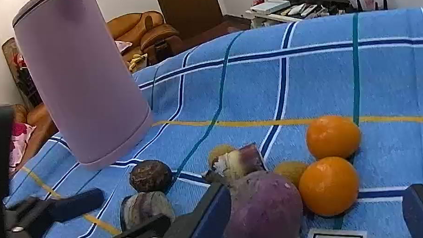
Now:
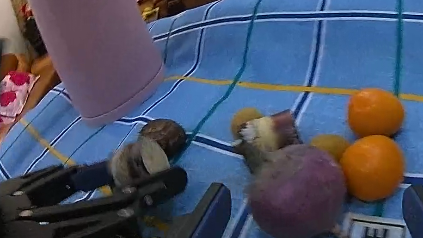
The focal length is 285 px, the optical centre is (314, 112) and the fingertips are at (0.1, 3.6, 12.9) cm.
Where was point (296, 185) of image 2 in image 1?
[253, 206]
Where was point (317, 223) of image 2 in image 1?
out of view
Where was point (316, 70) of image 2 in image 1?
[283, 104]
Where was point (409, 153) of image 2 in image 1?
[366, 170]
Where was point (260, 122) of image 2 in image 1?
[229, 155]
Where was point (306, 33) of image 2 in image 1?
[273, 70]
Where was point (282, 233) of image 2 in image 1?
out of view
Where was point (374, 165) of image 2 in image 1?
[328, 184]
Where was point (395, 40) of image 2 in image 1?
[353, 67]
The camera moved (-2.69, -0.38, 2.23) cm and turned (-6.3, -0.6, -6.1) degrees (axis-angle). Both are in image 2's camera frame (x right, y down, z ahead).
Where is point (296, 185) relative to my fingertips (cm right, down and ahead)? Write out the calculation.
Same point in image 1: (253, 206)
Lens distortion: too large to triangulate
Depth ≈ 12.6 cm
Right of the camera = (x - centre x) · depth / focal length = (296 - 314) · 12.6 / 285 = -0.8 cm
Down from the camera = (y - centre y) · depth / focal length = (185 - 112) · 12.6 / 285 = 3.2 cm
Offset = (right, down, depth) - fingertips = (-0.8, 3.2, 12.6) - (0.1, 3.6, 12.9) = (-0.9, -0.4, -0.3) cm
If I closed now, would that point be between the fingertips? yes
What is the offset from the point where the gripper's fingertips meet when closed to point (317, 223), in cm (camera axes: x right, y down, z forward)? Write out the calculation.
Same point in image 1: out of view, so can't triangulate
Depth ≈ 13.0 cm
Right of the camera ≈ 0.1 cm
Down from the camera ≈ 5.3 cm
Offset = (right, down, depth) - fingertips = (0.1, 5.3, 13.0) - (0.1, 3.6, 12.9) = (0.0, 1.7, 0.1) cm
If I closed now, would that point be between the fingertips? maybe
